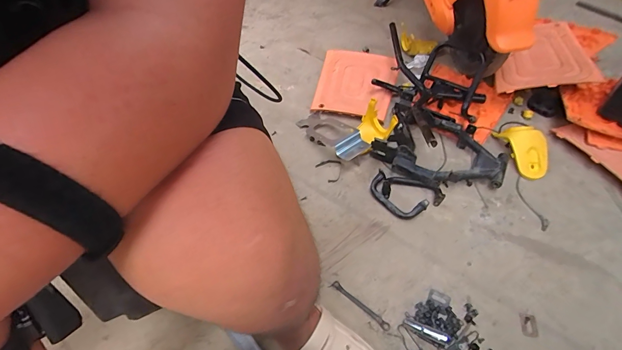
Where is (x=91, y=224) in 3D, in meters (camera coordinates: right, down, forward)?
(-0.101, 0.023, 0.150)

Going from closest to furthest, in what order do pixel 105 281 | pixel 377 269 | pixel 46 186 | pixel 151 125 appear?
pixel 46 186
pixel 151 125
pixel 105 281
pixel 377 269

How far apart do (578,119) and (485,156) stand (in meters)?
0.335

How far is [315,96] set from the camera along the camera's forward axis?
41.73 inches

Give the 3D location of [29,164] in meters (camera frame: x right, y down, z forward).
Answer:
(-0.115, -0.004, 0.133)

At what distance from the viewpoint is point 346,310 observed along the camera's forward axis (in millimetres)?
679

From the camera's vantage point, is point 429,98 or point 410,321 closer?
point 410,321

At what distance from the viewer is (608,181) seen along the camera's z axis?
0.837 metres

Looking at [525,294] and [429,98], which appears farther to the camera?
[429,98]

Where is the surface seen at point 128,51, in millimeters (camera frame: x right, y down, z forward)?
(-86, -58, 153)

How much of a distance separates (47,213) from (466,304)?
721 millimetres

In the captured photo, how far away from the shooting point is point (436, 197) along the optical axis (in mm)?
810

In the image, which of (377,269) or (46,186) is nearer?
(46,186)

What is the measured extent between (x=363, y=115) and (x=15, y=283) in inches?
35.35

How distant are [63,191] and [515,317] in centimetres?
77.0

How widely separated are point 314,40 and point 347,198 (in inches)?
29.16

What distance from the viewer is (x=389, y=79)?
106.8cm

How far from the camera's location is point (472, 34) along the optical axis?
921mm

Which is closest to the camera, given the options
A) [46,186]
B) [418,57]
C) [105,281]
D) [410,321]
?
[46,186]

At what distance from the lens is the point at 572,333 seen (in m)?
0.642

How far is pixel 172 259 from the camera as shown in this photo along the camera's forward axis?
18.5cm

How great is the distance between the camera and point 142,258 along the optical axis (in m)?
0.187

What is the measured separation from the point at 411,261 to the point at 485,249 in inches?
6.81
